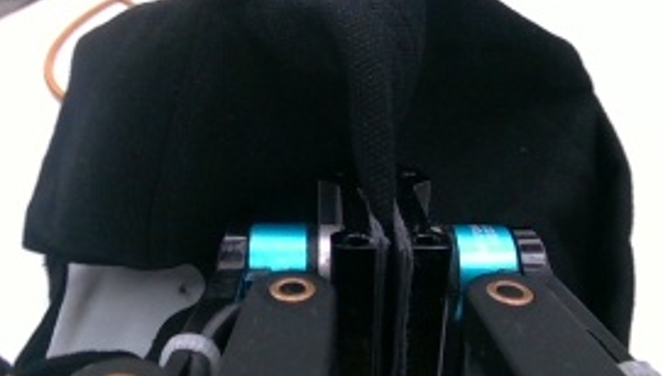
The point at (37,333) sits 185 millimetres from the camera.
The point at (108,272) and the point at (466,62) differ in depth, and the closer of them is the point at (466,62).
In camera coordinates, the point at (253,164) has a depth of 106 millimetres.
Of the two, the point at (309,250) and the point at (578,238), the one nearest the camera is the point at (309,250).
The distance of the point at (37,333) from the point at (578,238) is about 179 millimetres.
